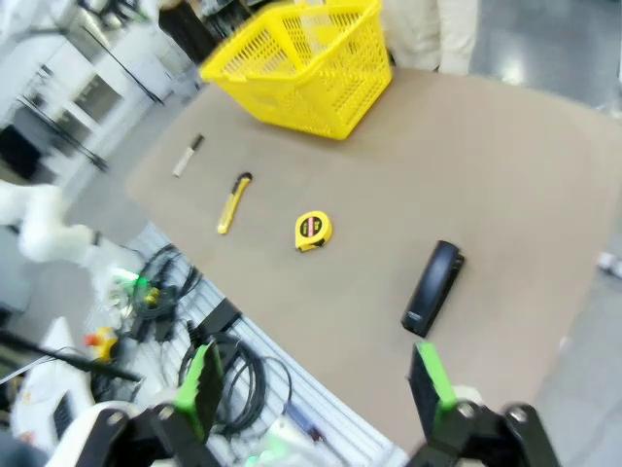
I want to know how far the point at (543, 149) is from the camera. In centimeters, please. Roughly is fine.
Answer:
44 cm.
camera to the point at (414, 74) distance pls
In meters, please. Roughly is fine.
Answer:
0.65 m.
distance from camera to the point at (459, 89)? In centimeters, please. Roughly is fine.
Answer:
57 cm.
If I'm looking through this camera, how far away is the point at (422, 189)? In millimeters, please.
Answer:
516 mm.
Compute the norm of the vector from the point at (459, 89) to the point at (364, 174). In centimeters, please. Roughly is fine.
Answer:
25 cm.
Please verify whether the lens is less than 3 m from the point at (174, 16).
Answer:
Yes.
